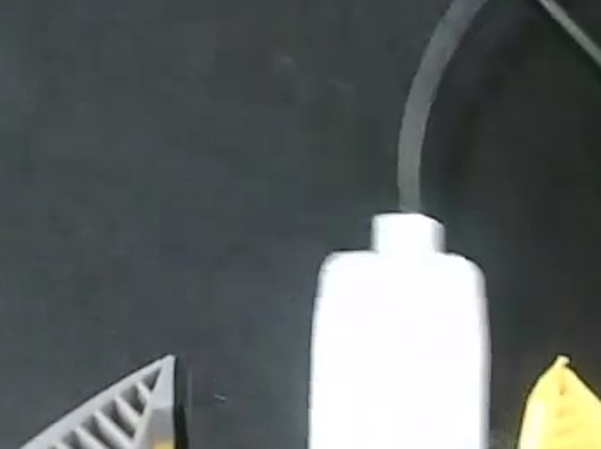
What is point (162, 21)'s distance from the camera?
0.18m

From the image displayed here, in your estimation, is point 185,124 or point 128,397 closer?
point 128,397

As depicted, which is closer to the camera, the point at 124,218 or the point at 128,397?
the point at 128,397

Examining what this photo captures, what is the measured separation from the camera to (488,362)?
0.556 ft

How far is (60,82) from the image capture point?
0.19m

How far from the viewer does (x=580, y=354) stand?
0.547 ft

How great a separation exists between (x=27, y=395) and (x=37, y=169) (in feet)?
0.18

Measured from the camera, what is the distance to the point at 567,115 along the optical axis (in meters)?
0.17

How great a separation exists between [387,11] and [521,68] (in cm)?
3.1

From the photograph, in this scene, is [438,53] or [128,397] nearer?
[128,397]

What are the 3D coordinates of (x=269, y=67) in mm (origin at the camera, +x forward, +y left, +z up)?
(180, 7, 35)

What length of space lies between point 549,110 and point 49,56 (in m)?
0.11

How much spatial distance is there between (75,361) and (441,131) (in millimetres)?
99

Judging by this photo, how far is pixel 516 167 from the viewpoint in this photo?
17.1cm

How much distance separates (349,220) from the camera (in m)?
0.18

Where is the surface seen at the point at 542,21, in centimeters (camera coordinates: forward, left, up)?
(17.2, -5.0, 4.2)

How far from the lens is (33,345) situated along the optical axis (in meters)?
0.18
